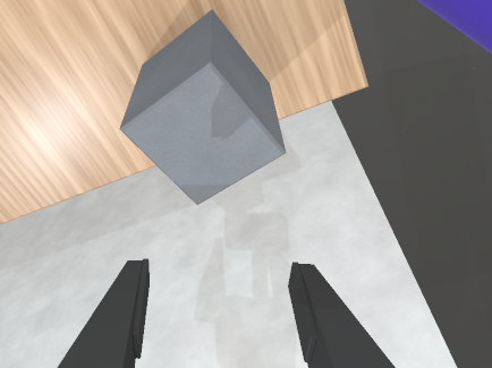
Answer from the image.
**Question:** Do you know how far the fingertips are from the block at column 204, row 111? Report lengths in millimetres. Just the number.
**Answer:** 61

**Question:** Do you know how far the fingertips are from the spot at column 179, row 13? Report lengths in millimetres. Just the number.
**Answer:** 131

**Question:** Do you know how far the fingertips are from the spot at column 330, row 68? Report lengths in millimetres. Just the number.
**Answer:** 133

